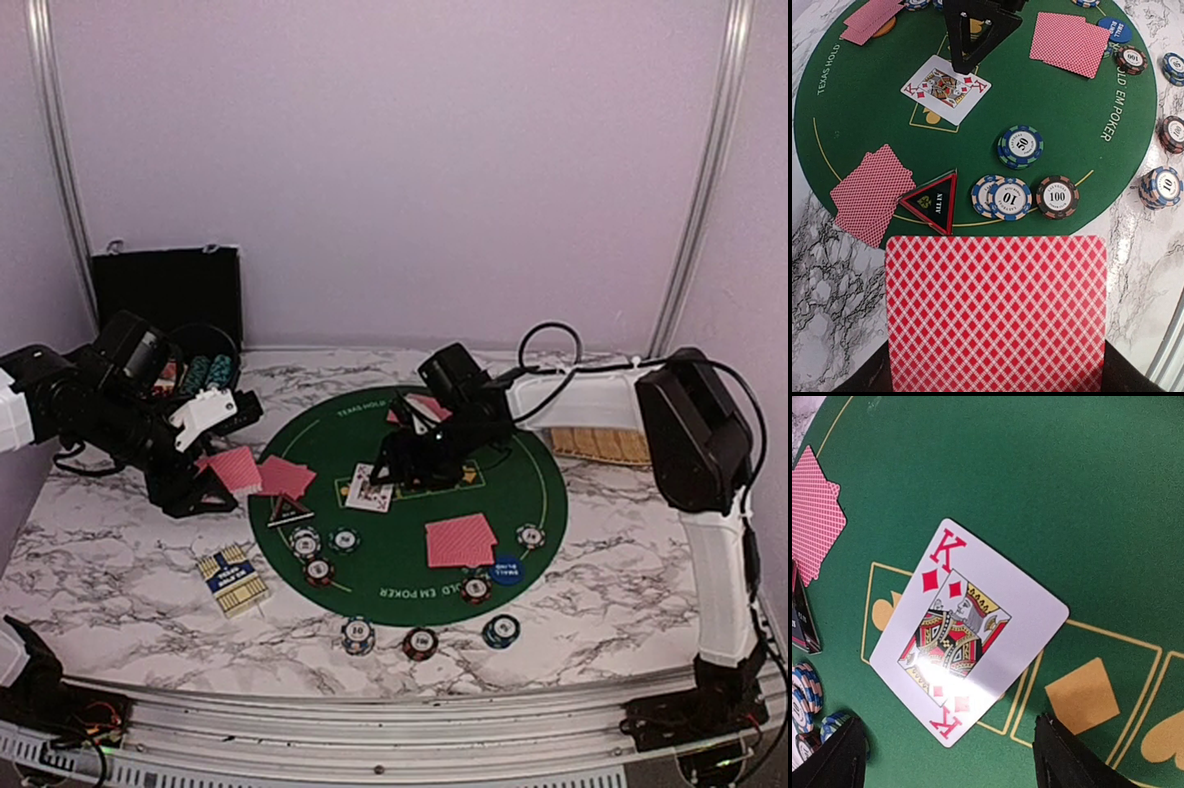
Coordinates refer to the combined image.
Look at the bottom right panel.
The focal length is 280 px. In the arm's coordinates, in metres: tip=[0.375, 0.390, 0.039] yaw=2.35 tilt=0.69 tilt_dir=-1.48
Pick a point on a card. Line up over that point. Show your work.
Card: at (967, 630)
Spot straight below the gripper: (979, 709)
Gap right in the picture: about -0.005 m
Gap up in the picture: about 0.035 m
Picture right, in the arm's axes = (cos(yaw), sin(yaw)) = (cos(2.35), sin(2.35)) = (-0.703, 0.711)
Picture up, in the arm's axes = (-sin(yaw), cos(yaw)) = (-0.711, -0.703)
Move = gap right * picture right + gap up * picture up = -0.005 * (-0.703, 0.711) + 0.035 * (-0.711, -0.703) = (-0.021, -0.028) m
New position = tip + move = (0.375, 0.390) + (-0.021, -0.028) = (0.354, 0.362) m
Length of the move = sqrt((-0.021)^2 + (-0.028)^2) = 0.035 m
Already lined up (within 0.02 m)? 0.035 >= 0.02, so no
